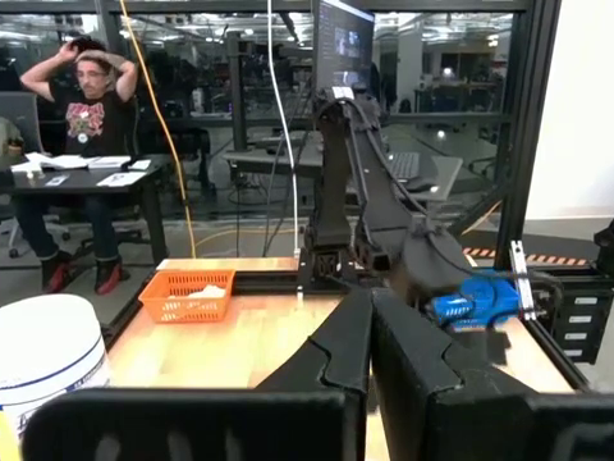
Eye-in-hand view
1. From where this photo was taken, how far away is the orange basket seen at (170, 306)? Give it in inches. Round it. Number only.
29
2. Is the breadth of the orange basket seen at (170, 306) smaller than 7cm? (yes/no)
No
